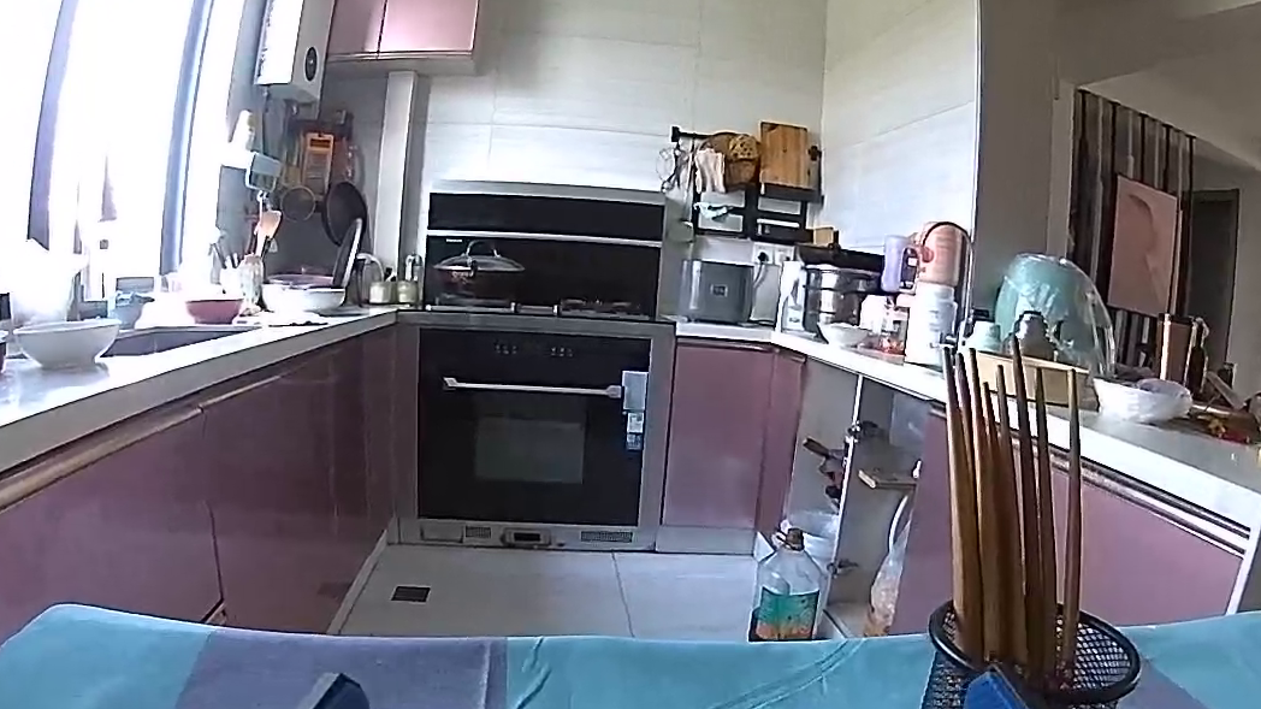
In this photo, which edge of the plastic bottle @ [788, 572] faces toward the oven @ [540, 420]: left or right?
Left.

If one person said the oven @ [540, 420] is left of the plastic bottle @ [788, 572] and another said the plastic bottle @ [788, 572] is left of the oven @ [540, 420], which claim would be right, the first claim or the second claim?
The first claim.

